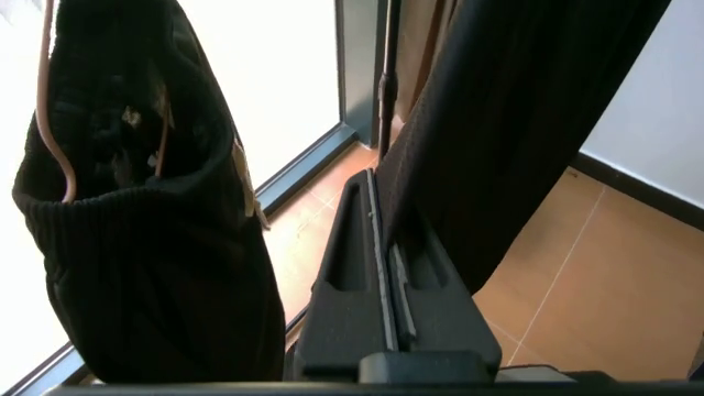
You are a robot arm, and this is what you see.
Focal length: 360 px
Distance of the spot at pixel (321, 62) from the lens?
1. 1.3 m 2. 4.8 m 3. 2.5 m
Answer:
1
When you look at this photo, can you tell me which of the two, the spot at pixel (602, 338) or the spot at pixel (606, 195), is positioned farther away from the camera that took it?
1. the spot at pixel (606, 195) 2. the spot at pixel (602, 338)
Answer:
1
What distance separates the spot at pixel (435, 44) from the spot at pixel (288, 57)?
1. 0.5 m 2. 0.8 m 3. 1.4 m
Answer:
1
